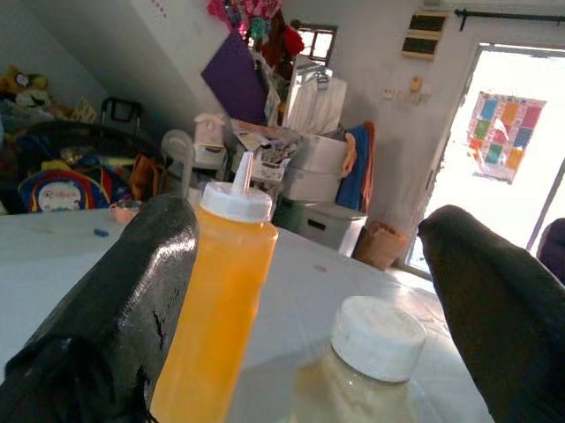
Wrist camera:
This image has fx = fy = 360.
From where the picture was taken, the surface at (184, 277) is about 3.4 inches away.
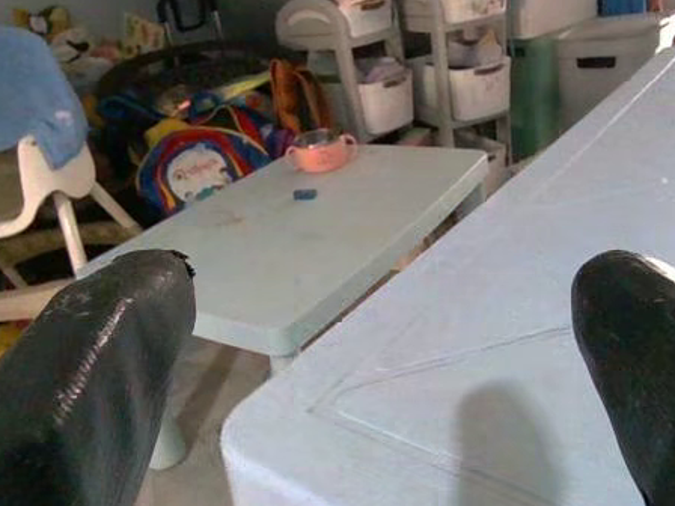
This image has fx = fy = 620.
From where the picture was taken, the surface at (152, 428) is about 3.4 inches away.
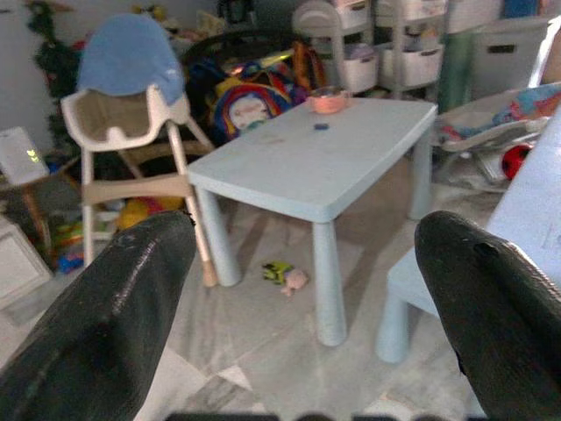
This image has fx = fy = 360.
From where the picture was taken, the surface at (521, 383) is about 2.5 inches away.
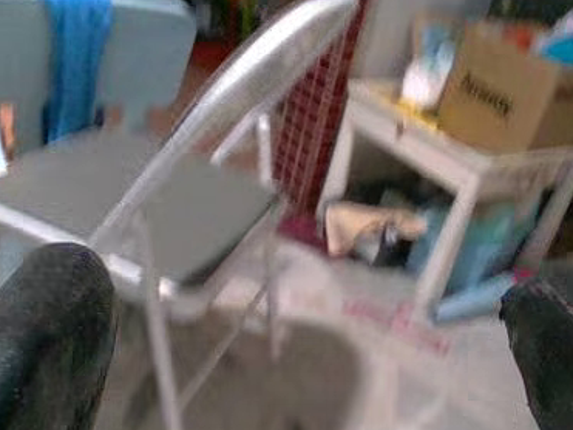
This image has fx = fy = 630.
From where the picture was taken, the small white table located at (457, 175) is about 53.8 inches away.
